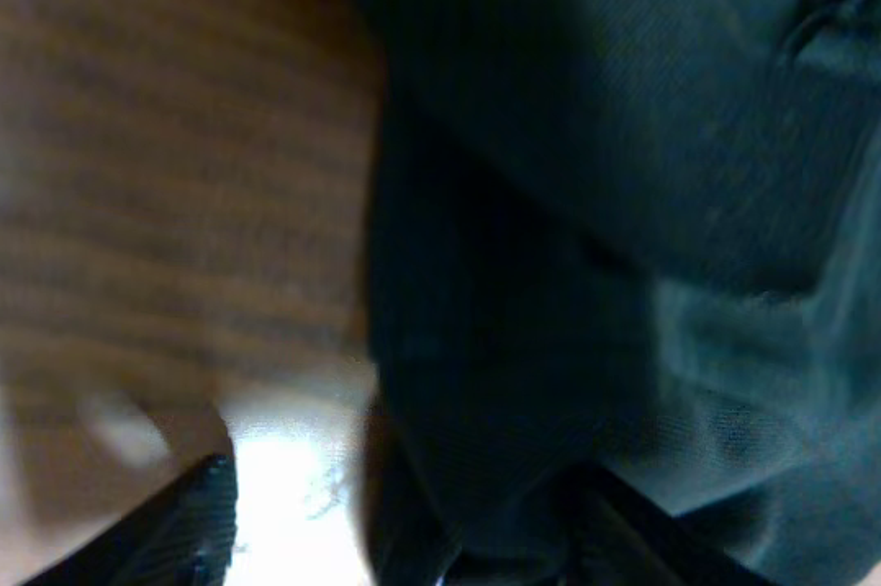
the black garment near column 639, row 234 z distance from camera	4.2 inches
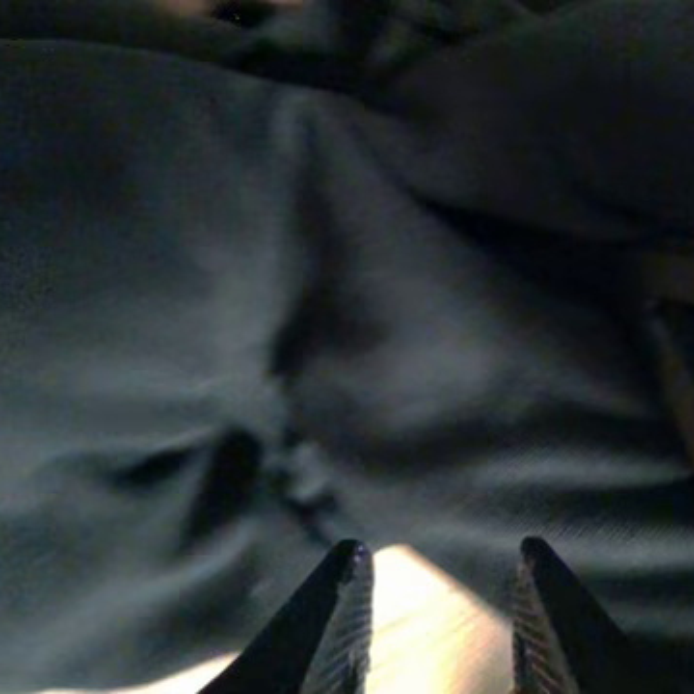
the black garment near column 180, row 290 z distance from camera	6.8 inches
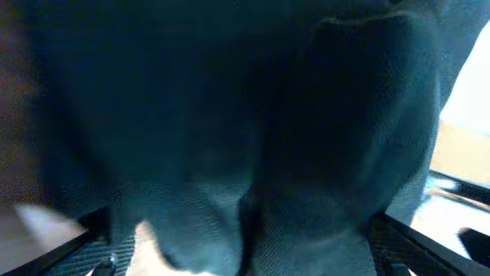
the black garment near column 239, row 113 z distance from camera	3.5 inches
